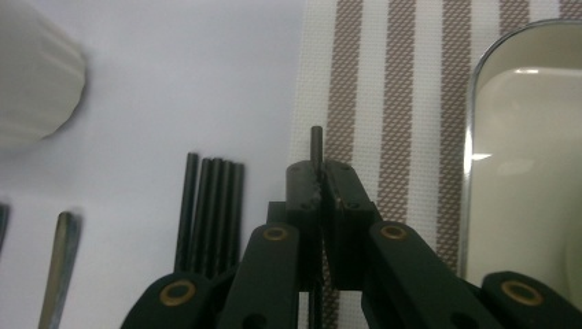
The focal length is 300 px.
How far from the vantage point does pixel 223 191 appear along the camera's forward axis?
4.78 inches

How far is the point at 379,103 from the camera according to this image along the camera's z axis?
12.3 cm

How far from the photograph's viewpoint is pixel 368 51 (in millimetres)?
127

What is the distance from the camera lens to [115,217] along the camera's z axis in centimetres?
12.8

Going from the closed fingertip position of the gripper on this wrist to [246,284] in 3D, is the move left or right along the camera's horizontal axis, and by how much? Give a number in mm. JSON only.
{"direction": "left", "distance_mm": 17}

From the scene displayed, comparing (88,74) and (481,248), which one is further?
(88,74)

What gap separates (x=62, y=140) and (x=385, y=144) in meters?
0.145

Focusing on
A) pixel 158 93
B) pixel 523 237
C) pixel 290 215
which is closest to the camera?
pixel 290 215

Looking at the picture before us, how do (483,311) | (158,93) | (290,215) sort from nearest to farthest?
(483,311) → (290,215) → (158,93)

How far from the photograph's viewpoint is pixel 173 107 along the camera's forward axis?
0.134m

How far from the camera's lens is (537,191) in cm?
10.9

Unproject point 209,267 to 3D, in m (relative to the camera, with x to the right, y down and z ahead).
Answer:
(-0.032, 0.040, 0.117)

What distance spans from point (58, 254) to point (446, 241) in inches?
6.22

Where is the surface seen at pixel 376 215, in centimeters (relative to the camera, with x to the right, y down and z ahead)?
(2.2, 1.3, 7.5)

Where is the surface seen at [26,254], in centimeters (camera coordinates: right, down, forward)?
(-11.6, 3.9, 13.0)

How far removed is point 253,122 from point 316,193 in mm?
57

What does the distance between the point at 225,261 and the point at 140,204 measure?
0.148ft

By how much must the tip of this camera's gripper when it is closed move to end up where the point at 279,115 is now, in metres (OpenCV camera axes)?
(-0.014, -0.028, 0.015)

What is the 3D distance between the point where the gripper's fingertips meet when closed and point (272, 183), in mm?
19

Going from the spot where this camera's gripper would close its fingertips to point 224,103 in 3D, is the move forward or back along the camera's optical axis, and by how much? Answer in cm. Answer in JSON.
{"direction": "forward", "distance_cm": 1.9}

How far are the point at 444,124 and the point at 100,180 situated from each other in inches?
5.81

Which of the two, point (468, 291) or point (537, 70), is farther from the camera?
point (537, 70)

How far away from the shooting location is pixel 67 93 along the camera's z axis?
0.129 m

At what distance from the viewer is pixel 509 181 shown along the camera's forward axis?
110 millimetres

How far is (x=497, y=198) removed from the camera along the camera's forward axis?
0.110m

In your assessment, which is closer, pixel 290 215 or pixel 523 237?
pixel 290 215

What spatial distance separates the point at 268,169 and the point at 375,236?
0.064 meters
